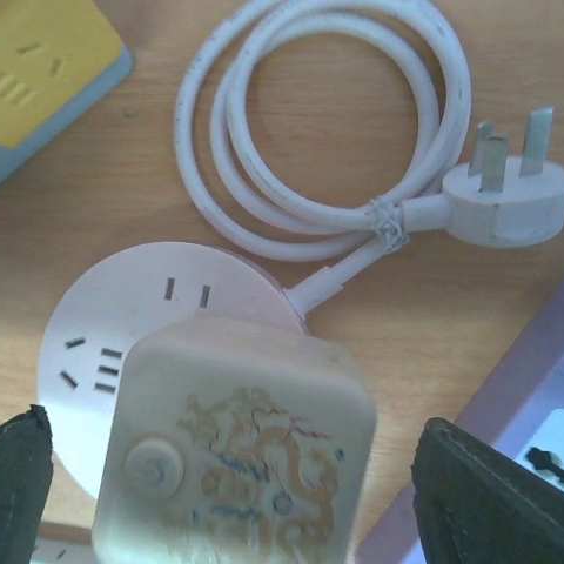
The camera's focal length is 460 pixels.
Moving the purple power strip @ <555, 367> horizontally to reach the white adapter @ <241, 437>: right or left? left
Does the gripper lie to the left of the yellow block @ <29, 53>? no
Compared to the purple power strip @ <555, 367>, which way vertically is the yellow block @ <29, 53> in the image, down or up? up
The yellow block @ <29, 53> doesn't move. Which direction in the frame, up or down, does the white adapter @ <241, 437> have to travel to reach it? up
